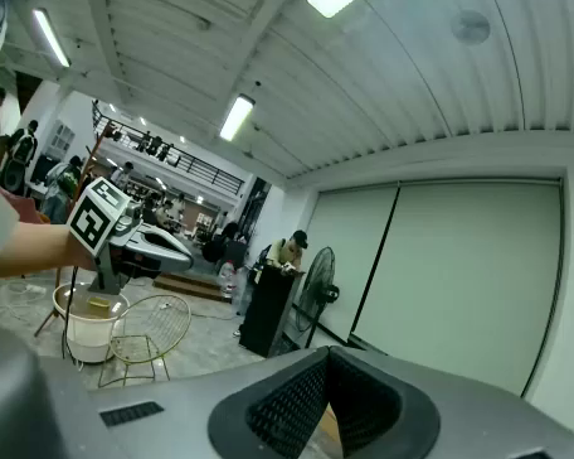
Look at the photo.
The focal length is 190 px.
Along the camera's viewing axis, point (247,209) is 7.49 metres out.
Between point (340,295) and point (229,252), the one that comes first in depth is point (340,295).
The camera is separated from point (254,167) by 4.08 metres.
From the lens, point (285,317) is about 2.13 metres away.
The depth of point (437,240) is 1.45 metres.
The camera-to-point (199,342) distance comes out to 1.88 metres.
